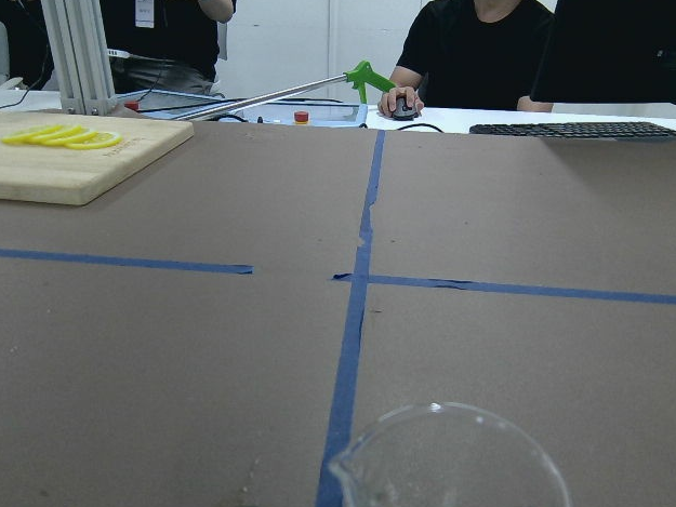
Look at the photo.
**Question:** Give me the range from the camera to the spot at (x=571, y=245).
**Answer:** 38.3 cm

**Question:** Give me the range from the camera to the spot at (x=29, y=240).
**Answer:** 36.6 cm

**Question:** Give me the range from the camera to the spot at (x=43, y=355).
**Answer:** 25.5 cm

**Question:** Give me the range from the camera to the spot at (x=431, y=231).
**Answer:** 39.8 cm

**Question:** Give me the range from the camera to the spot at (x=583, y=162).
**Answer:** 57.6 cm

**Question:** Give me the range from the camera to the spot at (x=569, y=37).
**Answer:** 66.0 cm

